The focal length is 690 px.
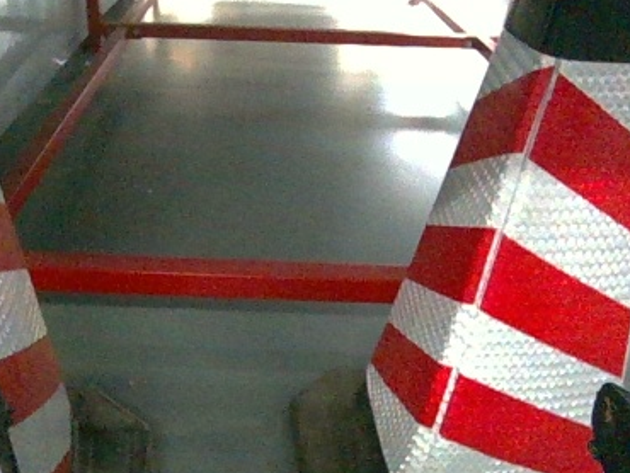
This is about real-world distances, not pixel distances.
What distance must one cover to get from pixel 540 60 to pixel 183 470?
0.559 m

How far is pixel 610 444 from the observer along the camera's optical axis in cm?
11.0

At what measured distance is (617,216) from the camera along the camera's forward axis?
0.550 metres

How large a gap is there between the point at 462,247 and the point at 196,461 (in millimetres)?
405

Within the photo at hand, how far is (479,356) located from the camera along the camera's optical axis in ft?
1.925

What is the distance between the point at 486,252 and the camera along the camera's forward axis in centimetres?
55.6

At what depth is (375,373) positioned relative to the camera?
75.0cm

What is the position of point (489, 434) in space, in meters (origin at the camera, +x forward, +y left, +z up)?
(0.615, -0.152, -0.175)

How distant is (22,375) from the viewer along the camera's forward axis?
518mm

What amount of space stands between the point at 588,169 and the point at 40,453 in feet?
1.596

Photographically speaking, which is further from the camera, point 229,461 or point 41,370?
point 229,461

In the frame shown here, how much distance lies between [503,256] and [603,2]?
0.628 ft

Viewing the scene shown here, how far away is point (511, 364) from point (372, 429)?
0.244 m

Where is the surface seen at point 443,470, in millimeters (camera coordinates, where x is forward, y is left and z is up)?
(626, -114, -211)

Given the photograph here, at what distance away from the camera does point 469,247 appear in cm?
57.4

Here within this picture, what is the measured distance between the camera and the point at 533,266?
1.831 ft

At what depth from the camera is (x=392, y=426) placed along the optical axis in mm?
682

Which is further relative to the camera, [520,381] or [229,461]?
[229,461]

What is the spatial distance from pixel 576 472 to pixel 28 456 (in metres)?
0.480

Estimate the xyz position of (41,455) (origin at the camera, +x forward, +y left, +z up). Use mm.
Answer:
(551, 229, -184)

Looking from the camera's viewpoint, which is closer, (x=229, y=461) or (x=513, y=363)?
(x=513, y=363)
